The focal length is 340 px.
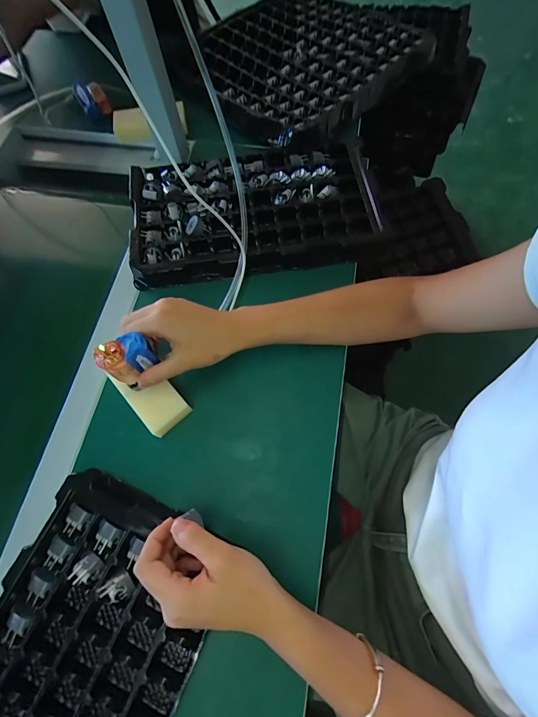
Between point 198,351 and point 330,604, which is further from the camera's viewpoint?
point 330,604

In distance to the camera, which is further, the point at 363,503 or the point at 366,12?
the point at 366,12

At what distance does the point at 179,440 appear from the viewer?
400 mm

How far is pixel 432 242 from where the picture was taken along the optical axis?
0.589 metres

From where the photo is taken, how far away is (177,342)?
1.155ft

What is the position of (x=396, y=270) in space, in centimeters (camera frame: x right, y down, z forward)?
(23.0, -15.8, 60.9)

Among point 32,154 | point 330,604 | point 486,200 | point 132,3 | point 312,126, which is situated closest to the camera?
point 132,3

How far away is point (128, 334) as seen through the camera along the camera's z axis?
13.23 inches

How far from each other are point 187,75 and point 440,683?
3.084 feet

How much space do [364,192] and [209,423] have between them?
0.390 meters

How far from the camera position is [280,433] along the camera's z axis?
1.314ft

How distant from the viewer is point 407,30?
639mm

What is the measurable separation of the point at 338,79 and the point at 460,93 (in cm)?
30.5

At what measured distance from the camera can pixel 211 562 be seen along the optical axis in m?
0.278

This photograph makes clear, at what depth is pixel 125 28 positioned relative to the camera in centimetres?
40.0

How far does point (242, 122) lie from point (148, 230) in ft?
0.900

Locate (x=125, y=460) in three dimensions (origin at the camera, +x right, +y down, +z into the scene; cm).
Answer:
(-16.6, 11.9, 39.4)

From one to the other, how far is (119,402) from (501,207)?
5.445 feet

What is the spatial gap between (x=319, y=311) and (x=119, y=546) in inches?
12.75

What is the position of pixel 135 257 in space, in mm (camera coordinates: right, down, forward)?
(-182, -137, 462)

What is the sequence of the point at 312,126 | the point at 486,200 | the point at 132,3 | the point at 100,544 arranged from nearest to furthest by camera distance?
1. the point at 100,544
2. the point at 132,3
3. the point at 312,126
4. the point at 486,200

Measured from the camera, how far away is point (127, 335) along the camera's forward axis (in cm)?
33.5

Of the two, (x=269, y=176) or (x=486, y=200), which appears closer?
(x=269, y=176)
